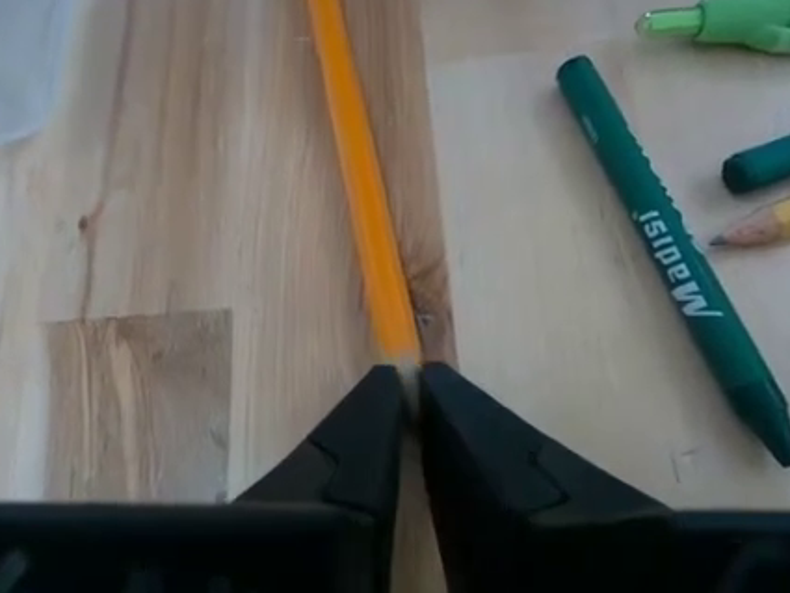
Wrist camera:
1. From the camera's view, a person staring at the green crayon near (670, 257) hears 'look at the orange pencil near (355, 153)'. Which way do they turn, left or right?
left
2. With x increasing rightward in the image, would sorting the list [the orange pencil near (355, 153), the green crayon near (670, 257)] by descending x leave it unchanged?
no
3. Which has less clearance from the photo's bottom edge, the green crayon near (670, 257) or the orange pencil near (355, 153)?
the green crayon
